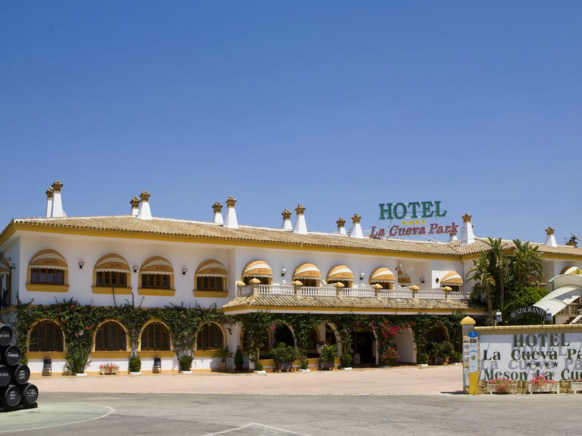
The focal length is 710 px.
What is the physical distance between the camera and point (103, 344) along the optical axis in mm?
37765

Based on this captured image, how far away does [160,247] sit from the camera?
40044mm

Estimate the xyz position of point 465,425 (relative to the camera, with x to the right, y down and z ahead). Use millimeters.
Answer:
(3743, 4442, 15174)

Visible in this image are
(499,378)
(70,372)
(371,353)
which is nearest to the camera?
(499,378)

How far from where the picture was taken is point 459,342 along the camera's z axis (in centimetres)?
4536

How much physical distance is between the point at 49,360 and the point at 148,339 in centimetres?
525

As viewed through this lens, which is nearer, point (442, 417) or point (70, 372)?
point (442, 417)

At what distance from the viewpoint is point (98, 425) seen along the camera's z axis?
1605 cm

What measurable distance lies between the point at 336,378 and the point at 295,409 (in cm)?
1561

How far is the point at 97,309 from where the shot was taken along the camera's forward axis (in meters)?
37.5

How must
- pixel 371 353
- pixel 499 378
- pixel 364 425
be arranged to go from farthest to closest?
pixel 371 353, pixel 499 378, pixel 364 425

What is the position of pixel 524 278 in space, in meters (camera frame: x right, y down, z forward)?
(14.92, 3.90, 45.10)

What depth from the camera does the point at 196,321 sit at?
131ft

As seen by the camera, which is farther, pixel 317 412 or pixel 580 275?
pixel 580 275

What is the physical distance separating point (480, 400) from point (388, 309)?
827 inches

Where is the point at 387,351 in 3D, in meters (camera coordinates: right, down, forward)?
(5.72, 7.92, 42.02)

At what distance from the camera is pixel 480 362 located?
922 inches

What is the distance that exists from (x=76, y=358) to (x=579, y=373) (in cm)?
2454

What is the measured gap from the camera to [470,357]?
23.4 metres

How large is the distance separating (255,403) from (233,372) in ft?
61.0

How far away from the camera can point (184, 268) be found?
40448mm

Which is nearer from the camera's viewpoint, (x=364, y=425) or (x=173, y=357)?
(x=364, y=425)

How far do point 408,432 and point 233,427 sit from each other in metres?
3.74
